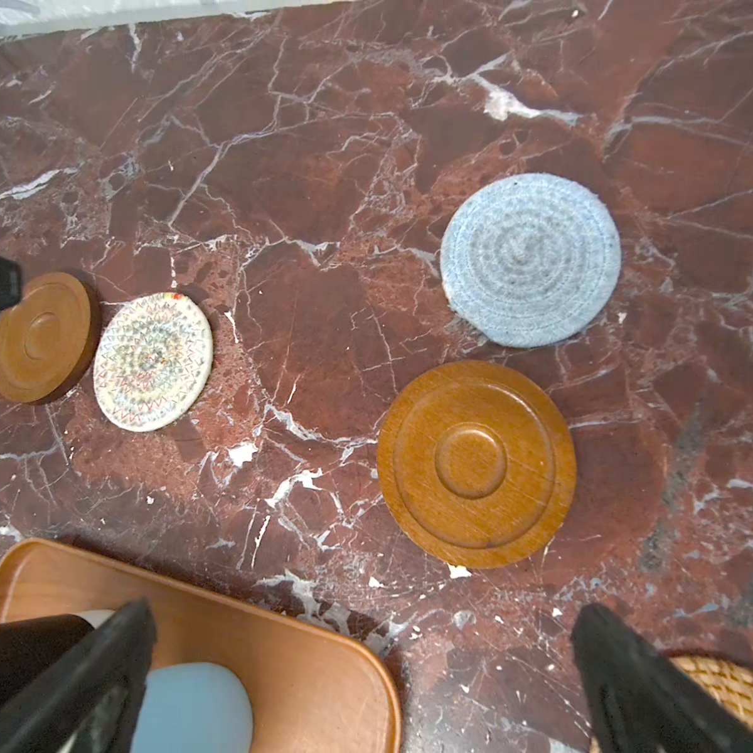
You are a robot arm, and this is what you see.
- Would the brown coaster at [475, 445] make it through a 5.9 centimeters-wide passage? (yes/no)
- no
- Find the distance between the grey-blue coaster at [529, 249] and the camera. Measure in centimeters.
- 26.6 centimeters
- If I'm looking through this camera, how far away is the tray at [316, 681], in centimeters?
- 24.4 centimeters
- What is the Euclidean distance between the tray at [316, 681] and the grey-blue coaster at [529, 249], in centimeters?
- 27.2 centimeters
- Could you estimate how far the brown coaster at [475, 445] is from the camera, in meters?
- 0.248 meters
